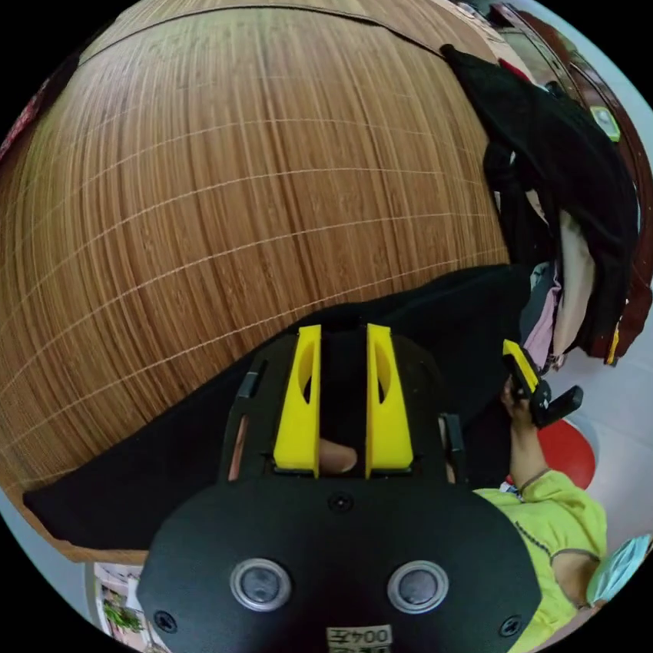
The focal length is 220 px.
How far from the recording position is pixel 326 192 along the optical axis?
0.17m

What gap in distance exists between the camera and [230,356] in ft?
0.54

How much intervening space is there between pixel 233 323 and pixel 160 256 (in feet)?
0.26

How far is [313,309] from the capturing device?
186 mm

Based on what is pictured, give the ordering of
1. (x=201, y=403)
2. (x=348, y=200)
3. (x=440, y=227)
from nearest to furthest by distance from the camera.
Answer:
1. (x=201, y=403)
2. (x=348, y=200)
3. (x=440, y=227)

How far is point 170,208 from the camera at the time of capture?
12.6 centimetres

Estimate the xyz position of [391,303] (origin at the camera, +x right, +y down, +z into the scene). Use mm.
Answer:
(57, -20, 185)

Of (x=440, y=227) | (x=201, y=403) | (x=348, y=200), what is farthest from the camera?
(x=440, y=227)

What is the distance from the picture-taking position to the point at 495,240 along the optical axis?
27.6 centimetres

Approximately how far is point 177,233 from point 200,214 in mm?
22

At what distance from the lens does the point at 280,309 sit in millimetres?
174

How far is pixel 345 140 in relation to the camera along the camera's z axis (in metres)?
0.16

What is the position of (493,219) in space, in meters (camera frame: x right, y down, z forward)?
(0.273, -0.181, 0.268)

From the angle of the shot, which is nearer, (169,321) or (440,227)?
(169,321)

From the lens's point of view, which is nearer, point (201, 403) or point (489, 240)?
point (201, 403)

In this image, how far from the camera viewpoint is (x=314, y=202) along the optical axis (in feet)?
0.55

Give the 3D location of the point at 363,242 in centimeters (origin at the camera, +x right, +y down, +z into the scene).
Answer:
(3.4, -7.8, 19.1)

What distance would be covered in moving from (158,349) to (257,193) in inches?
5.67

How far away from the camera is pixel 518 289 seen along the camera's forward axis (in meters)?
0.26

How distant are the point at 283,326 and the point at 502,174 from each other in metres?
0.42

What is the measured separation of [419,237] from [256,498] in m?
0.25

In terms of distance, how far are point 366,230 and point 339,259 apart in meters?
0.04

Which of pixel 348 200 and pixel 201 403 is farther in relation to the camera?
pixel 348 200
